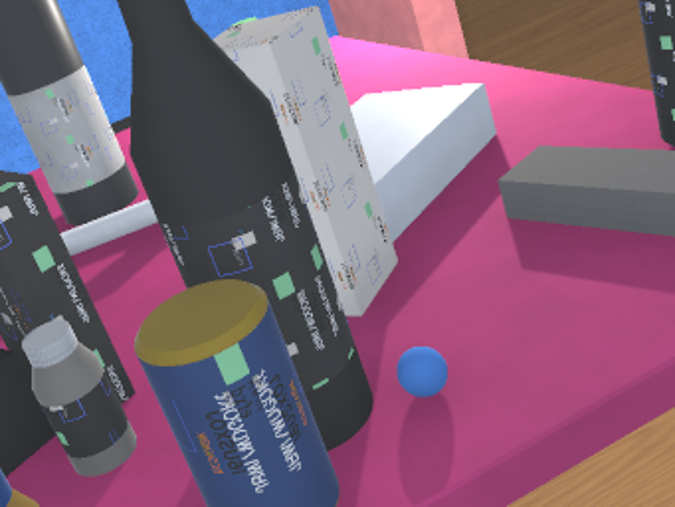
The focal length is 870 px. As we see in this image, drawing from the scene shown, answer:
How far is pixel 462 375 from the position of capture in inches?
20.04

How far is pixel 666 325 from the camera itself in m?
0.50

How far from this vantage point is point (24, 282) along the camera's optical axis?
521 millimetres

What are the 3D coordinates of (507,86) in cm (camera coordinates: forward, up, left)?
(90.1, 17.0, -17.0)

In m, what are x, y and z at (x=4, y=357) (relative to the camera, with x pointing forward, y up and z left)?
(0.540, -0.067, 0.212)

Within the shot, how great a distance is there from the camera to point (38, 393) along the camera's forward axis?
0.50 m

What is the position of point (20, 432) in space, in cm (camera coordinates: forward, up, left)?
(55.2, -11.7, 20.6)

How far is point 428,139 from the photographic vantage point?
2.327 feet

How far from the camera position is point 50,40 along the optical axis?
84.5 cm

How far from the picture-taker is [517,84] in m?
0.90

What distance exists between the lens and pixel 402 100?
803 millimetres

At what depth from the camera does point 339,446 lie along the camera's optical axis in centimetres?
48.4
